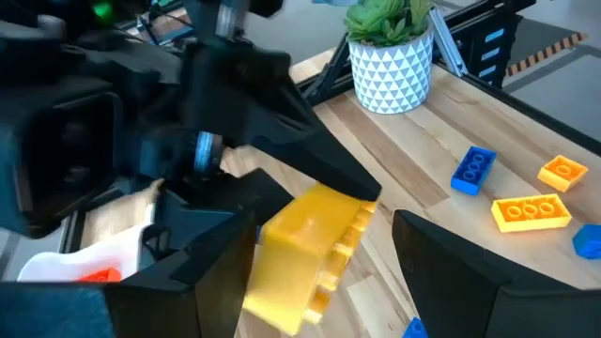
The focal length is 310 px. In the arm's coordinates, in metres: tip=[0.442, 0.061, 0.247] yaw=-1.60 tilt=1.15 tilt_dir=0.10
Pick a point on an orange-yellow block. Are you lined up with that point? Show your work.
Orange-yellow block: pixel (312, 234)
Spot straight below the gripper: (332, 230)
Error right in the image ~ -0.007 m
Error up in the image ~ -0.002 m
Image right, in the arm's axes = (cos(yaw), sin(yaw)) = (cos(-1.60), sin(-1.60)) = (-0.029, -1.000)
Image up, in the arm's axes = (-sin(yaw), cos(yaw)) = (1.000, -0.029)
Move = error right * image right + error up * image up = -0.007 * (-0.029, -1.000) + (-0.002) * (1.000, -0.029) = (-0.002, 0.007) m
New position = tip + move = (0.442, 0.061) + (-0.002, 0.007) = (0.440, 0.068) m
Distance to move = sqrt((-0.002)**2 + 0.007**2) = 0.007 m
Lined up (within 0.02 m)? 0.007 < 0.02, so yes
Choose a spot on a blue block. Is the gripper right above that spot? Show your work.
Blue block: pixel (474, 167)
Spot straight below the gripper: (332, 230)
Error right in the image ~ 0.150 m
Error up in the image ~ 0.213 m
Image right, in the arm's axes = (cos(yaw), sin(yaw)) = (cos(-1.60), sin(-1.60)) = (-0.029, -1.000)
Image up, in the arm's axes = (-sin(yaw), cos(yaw)) = (1.000, -0.029)
Move = error right * image right + error up * image up = 0.150 * (-0.029, -1.000) + 0.213 * (1.000, -0.029) = (0.209, -0.156) m
New position = tip + move = (0.442, 0.061) + (0.209, -0.156) = (0.651, -0.095) m
Distance to move = sqrt(0.209**2 + (-0.156)**2) = 0.261 m
Lined up (within 0.02 m)? 0.261 >= 0.02, so no
